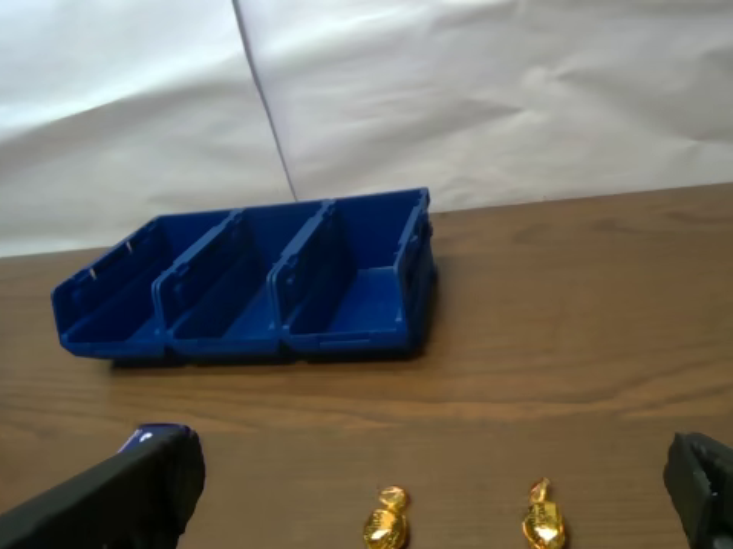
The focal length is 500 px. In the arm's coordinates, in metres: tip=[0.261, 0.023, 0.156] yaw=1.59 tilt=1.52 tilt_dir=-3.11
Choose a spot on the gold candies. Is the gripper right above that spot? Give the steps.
Gold candies: pixel (389, 519)
Going straight down, the gripper lands: below the image
Error right in the image ≈ -0.053 m
Error up in the image ≈ 0.085 m
Image right, in the arm's axes = (cos(yaw), sin(yaw)) = (cos(1.59), sin(1.59)) = (-0.019, 1.000)
Image up, in the arm's axes = (-sin(yaw), cos(yaw)) = (-1.000, -0.019)
Move = error right · image right + error up · image up = -0.053 · (-0.019, 1.000) + 0.085 · (-1.000, -0.019) = (-0.084, -0.055) m
Goal = tip + move = (0.261, 0.023) + (-0.084, -0.055) = (0.177, -0.032) m
Length of the move = √((-0.084)² + (-0.055)²) = 0.100 m
Lined up (within 0.02 m)? 0.100 ≥ 0.02, so no
